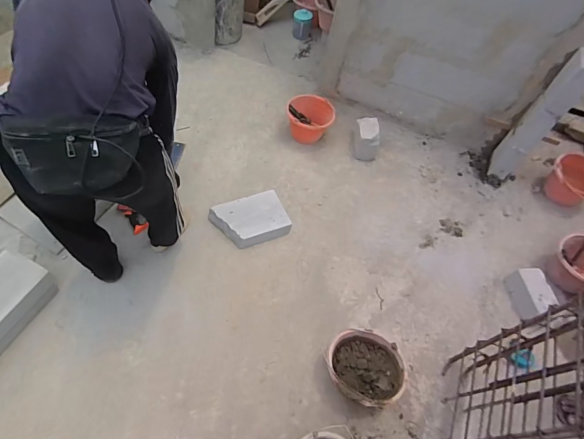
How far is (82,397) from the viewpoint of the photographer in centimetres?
123.2

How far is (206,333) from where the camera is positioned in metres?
1.390

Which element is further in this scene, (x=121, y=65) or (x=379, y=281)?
(x=379, y=281)

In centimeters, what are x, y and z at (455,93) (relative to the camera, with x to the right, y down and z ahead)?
(82.4, -64.4, 200.4)

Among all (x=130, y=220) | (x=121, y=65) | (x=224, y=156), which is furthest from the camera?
(x=224, y=156)

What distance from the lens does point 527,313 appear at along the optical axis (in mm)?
1576

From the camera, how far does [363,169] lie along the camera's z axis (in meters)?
1.976

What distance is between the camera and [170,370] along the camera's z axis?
51.28 inches

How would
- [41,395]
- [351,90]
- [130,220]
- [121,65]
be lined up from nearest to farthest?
[121,65], [41,395], [130,220], [351,90]

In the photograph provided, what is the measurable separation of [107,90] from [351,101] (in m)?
1.741

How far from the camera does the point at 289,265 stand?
1605 millimetres

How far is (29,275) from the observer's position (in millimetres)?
1287

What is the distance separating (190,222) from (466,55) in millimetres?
1510

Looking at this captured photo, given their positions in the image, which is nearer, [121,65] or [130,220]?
[121,65]

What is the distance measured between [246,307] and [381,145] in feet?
3.766

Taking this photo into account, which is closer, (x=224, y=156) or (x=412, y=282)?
(x=412, y=282)

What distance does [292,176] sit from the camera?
1.915 metres

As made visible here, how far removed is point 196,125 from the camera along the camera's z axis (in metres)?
2.009

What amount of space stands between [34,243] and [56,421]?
771mm

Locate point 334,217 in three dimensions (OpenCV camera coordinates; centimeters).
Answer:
(19.1, -1.0, 177.7)

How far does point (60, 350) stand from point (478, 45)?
2200 millimetres

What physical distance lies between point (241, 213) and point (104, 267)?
606mm

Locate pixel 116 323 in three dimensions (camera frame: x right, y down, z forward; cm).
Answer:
(-67.4, 40.0, 135.6)
